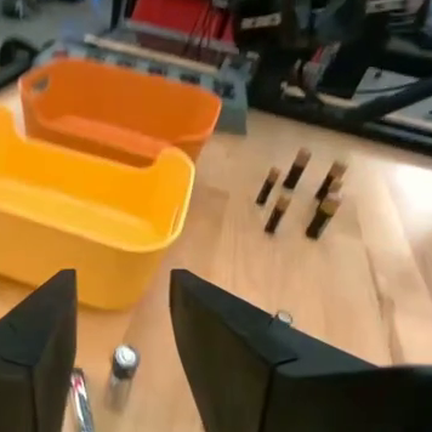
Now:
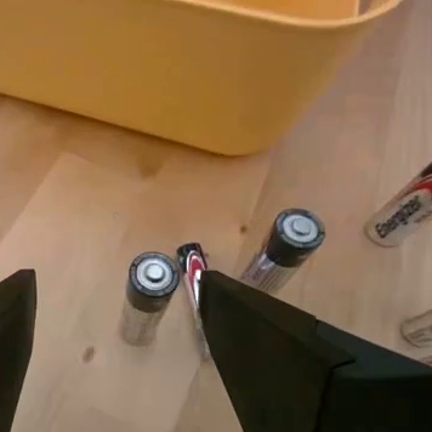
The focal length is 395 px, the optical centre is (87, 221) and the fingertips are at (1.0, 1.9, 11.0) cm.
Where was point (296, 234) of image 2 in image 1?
[124, 360]
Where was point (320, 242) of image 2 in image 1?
[137, 365]
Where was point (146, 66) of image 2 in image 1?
[50, 257]
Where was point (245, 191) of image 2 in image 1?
[115, 334]
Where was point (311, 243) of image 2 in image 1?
[132, 365]
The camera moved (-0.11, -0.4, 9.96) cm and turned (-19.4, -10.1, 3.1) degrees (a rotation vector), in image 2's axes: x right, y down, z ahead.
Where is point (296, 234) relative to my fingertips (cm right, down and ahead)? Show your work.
In image 1: (124, 360)
Lens distortion: small
With the camera's turn undone = (124, 360) rotated by (19.4, 10.1, -3.1) degrees = (196, 219)
Shift in x = 196 - 296 = -100 px
Pixels from centre = 196 - 87 = 109 px
Depth = (focal length * move right - pixels from centre * move ahead) / shift = (395 * (-0.11) - 109 * 9.96) / (-100) = (-43.45 - 1085.64) / (-100) = -1129.09 / (-100) = 11.3 cm
Right of the camera = (x - centre x) * depth / focal length = (296 - 87) * 11.3 / 395 = 6.0 cm
Down from the camera = (y - centre y) * depth / focal length = (234 - 221) * 11.3 / 395 = 0.4 cm
From the fingertips = (right, down, depth) - fingertips = (6.0, 0.4, 11.3) - (1.0, 1.9, 11.0) = (5.0, -1.5, 0.3) cm
Between the fingers? no
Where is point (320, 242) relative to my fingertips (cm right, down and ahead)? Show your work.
In image 1: (137, 365)
Lens distortion: small
With the camera's turn undone = (137, 365) rotated by (19.4, 10.1, -3.1) degrees = (209, 223)
Shift in x = 209 - 320 = -111 px
Pixels from centre = 209 - 87 = 122 px
Depth = (focal length * move right - pixels from centre * move ahead) / shift = (395 * (-0.11) - 122 * 9.96) / (-111) = (-43.45 - 1215.12) / (-111) = -1258.57 / (-111) = 11.3 cm
Right of the camera = (x - centre x) * depth / focal length = (320 - 87) * 11.3 / 395 = 6.7 cm
Down from the camera = (y - centre y) * depth / focal length = (242 - 221) * 11.3 / 395 = 0.6 cm
From the fingertips = (right, down, depth) - fingertips = (6.7, 0.6, 11.3) - (1.0, 1.9, 11.0) = (5.7, -1.3, 0.3) cm
Between the fingers? no
